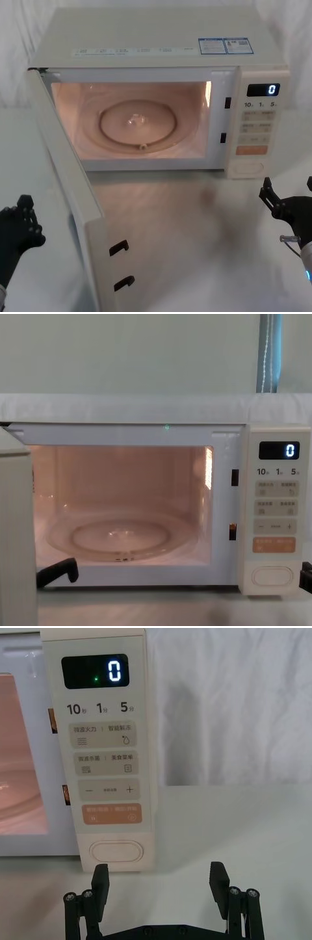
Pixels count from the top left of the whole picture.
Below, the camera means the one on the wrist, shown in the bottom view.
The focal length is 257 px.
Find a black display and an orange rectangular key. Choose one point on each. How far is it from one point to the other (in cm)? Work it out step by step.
Black display: at (95, 671), depth ≈ 20.1 cm
Orange rectangular key: at (110, 815), depth ≈ 25.5 cm
Difference across the image ≈ 12.0 cm
Depth difference = 25.5 - 20.1 = 5.4 cm
Total distance = sqrt(difference across the image^2 + depth difference^2) = sqrt(12.0^2 + 5.4^2) = 13.2 cm
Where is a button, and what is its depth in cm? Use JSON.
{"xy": [117, 851], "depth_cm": 27.3}
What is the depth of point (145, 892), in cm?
27.4
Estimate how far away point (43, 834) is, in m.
0.294
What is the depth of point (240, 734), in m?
0.553
